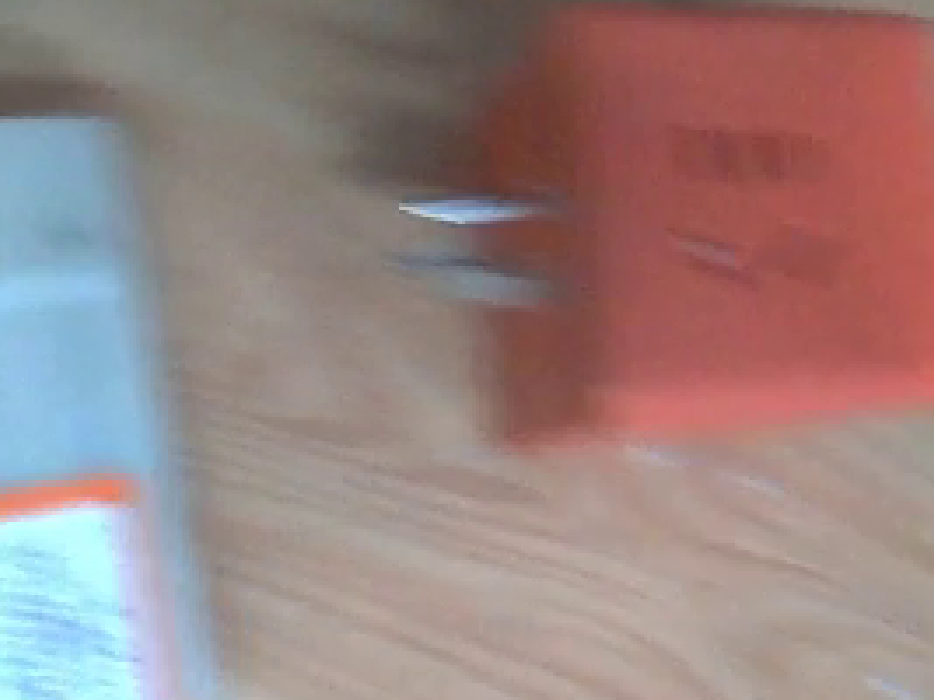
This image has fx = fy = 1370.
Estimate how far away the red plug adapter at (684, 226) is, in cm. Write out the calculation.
True size ~ 5.8 cm
Endpoints: (665, 11), (704, 433)
Apparent size = sqrt((704 - 665)**2 + (433 - 11)**2) = 424 px
Depth = focal length * true size / apparent size = 1370 * 5.8 / 424 = 18.7 cm
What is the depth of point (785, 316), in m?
0.189
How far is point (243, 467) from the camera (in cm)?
22.4
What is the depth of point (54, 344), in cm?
19.9
